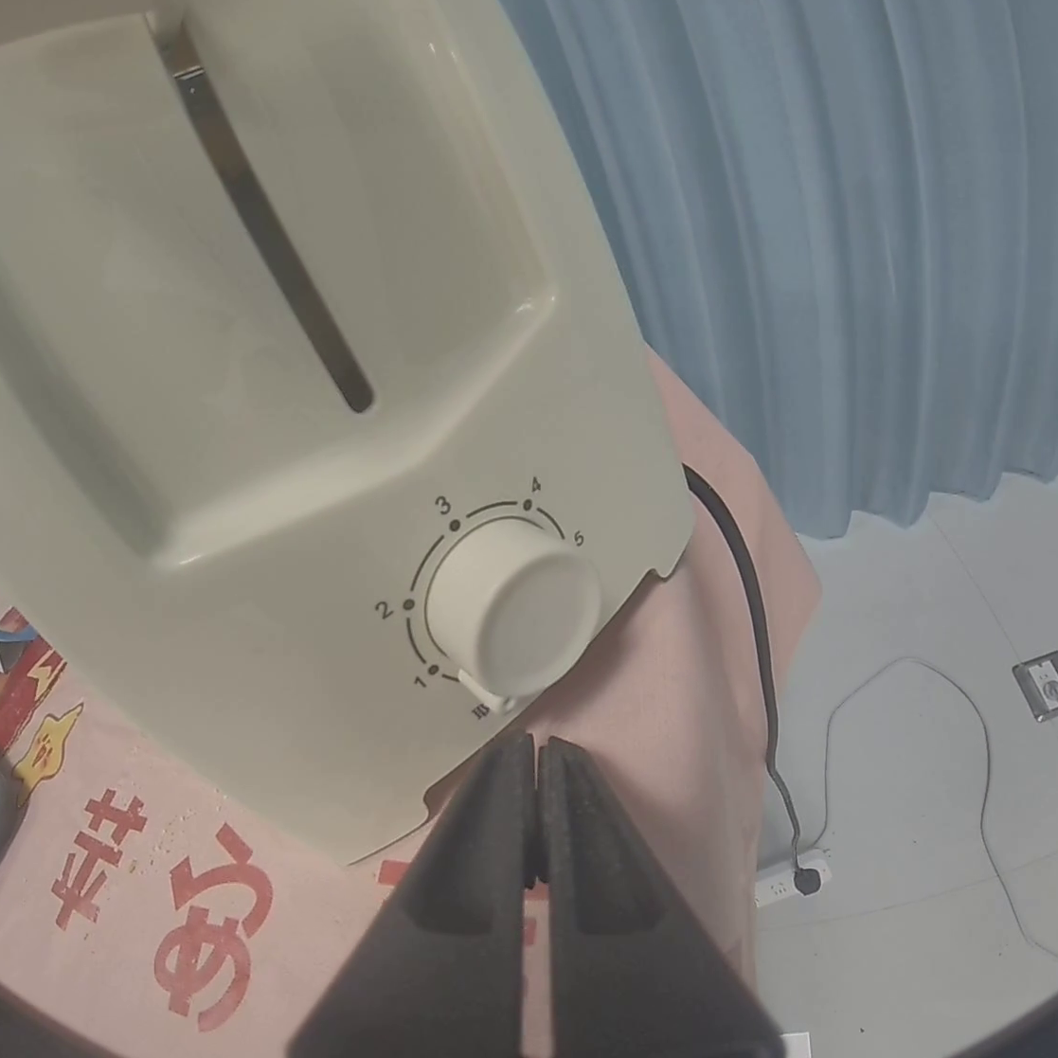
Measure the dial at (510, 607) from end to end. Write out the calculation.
Actual size ~ 2.8 cm
Opposite edges: (464, 677), (557, 537)
Apparent size = sqrt((557 - 464)**2 + (677 - 537)**2) = 168 px
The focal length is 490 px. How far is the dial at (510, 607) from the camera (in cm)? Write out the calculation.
Distance from the camera = focal length * actual size / apparent size = 490 * 2.8 / 168 = 8.2 cm
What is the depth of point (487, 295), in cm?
8.0
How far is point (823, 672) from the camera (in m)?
0.811
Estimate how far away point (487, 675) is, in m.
0.077
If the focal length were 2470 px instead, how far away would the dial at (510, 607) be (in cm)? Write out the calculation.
Distance from the camera = focal length * actual size / apparent size = 2470 * 2.8 / 168 = 41.2 cm
